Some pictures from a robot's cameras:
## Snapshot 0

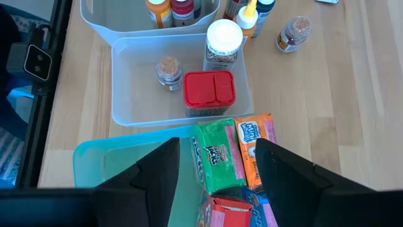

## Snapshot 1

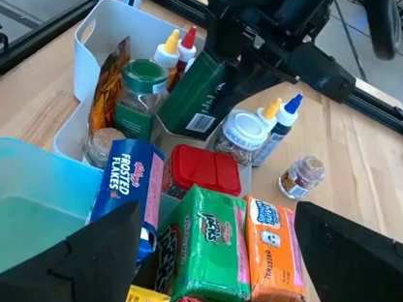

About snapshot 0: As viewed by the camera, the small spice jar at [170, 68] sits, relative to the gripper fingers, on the left.
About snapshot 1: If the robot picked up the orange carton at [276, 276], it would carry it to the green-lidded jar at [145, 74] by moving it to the left in the frame.
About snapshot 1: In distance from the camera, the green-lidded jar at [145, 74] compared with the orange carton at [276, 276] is farther.
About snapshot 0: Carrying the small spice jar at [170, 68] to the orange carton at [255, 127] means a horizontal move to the right in the frame.
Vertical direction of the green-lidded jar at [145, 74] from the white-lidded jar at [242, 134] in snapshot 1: up
